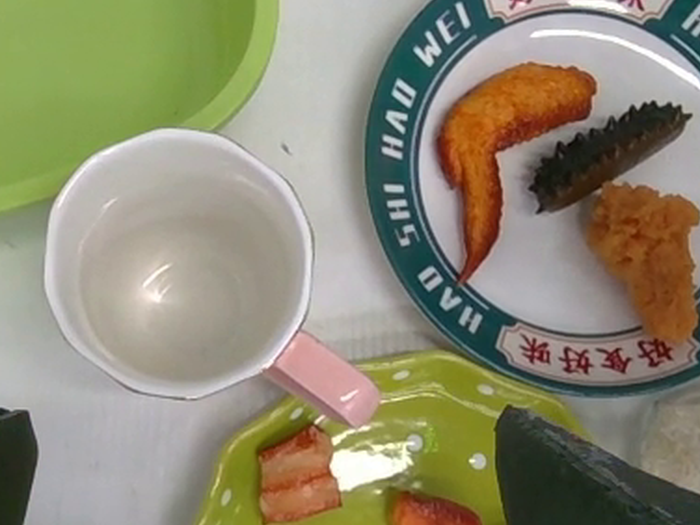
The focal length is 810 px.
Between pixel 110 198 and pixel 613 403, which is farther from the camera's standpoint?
pixel 613 403

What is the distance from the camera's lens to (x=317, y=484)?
326 millimetres

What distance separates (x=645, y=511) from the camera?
9.5cm

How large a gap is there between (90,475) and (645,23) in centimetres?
32.1

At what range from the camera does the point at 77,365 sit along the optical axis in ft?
1.118

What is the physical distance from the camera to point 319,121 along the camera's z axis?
1.232ft

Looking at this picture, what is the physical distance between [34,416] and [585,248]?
25.4cm

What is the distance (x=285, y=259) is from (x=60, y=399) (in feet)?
0.460

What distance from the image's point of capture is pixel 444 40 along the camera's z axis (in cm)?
37.2

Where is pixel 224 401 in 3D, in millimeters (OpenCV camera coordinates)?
(-55, 60, 346)

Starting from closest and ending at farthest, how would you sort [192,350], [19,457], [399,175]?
[19,457] < [192,350] < [399,175]

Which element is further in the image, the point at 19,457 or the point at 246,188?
the point at 246,188

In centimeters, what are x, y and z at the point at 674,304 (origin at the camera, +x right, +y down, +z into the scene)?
(13.4, 1.8, 35.0)

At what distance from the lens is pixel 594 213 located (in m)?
0.363

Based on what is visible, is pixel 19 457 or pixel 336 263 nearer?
pixel 19 457

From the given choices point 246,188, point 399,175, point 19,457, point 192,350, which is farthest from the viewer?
point 399,175

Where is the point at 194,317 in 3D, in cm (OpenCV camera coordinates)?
(-6.7, 2.3, 33.9)

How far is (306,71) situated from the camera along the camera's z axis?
0.379 m

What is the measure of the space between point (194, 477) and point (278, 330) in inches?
5.00

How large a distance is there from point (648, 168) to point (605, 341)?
0.271ft

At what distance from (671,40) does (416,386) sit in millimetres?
199

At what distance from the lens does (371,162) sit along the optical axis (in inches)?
13.83

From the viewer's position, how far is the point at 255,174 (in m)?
0.252
